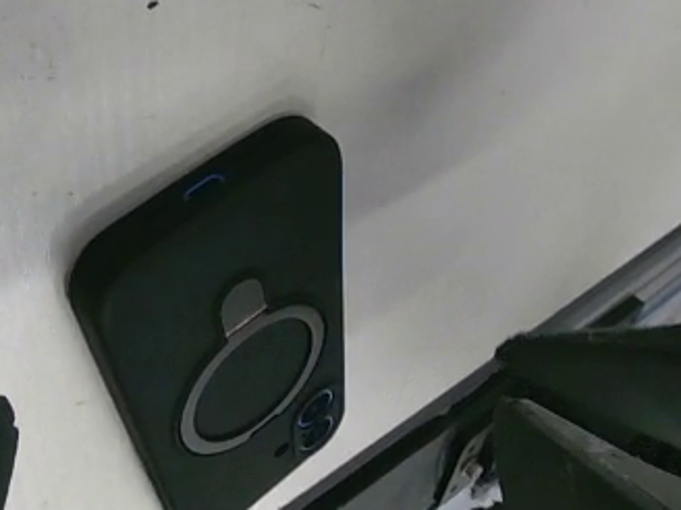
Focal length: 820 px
Depth-wise, the spot at pixel (455, 256) exceeds the spot at pixel (106, 229) by 15 centimetres.
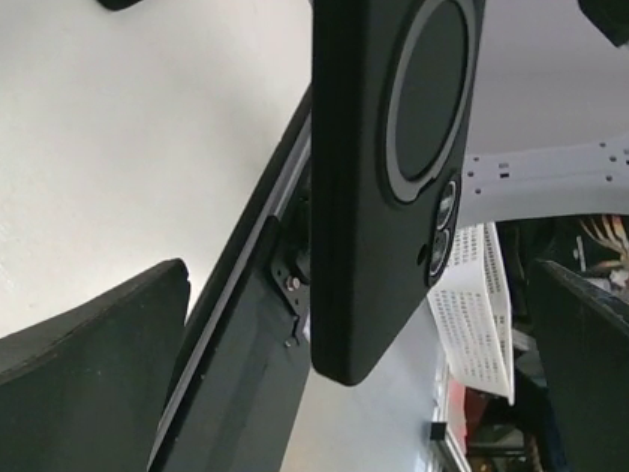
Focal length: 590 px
Depth-wise, the spot at pixel (57, 225) exceeds the spot at pixel (432, 209) by 18 centimetres.
